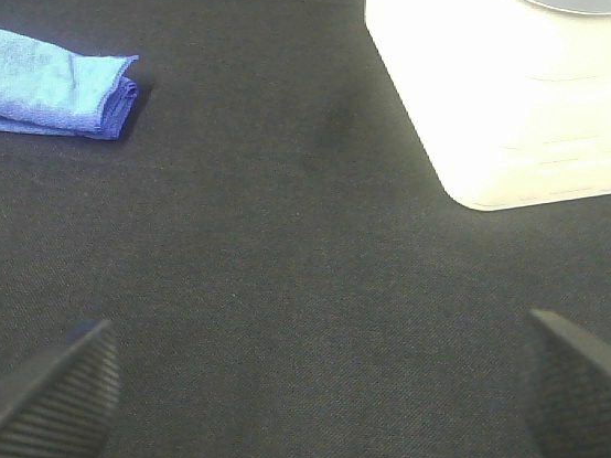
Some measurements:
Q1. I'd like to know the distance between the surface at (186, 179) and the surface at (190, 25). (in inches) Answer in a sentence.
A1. As the crow flies, the surface at (186, 179) to the surface at (190, 25) is 9.7 in.

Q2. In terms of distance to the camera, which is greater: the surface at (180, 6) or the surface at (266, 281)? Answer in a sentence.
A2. Between the surface at (180, 6) and the surface at (266, 281), the one lying at greater depth is the surface at (180, 6).

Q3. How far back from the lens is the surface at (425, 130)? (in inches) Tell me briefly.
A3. The surface at (425, 130) sits 18.5 in from the camera.

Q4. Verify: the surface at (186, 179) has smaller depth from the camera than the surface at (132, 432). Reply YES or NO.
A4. NO

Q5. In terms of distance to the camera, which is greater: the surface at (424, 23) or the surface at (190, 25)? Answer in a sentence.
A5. Comparing the surface at (190, 25) and the surface at (424, 23), the more distant object is the surface at (190, 25).

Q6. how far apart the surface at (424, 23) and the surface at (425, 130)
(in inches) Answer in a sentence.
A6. The vector from the surface at (424, 23) to the surface at (425, 130) has a length of 3.5 in.

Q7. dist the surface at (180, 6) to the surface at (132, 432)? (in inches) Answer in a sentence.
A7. The straight-line distance between the surface at (180, 6) and the surface at (132, 432) is 19.7 in.

